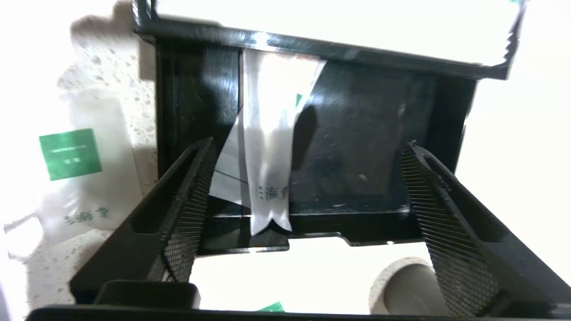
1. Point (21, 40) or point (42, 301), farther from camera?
Point (42, 301).
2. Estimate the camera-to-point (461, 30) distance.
Approx. 0.172 m.
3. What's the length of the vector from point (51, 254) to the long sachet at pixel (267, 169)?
Approx. 0.164 m.
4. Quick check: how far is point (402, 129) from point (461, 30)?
Approx. 0.084 m.
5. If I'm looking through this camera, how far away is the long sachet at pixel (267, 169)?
Approx. 0.204 m.
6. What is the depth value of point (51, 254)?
Approx. 0.204 m.
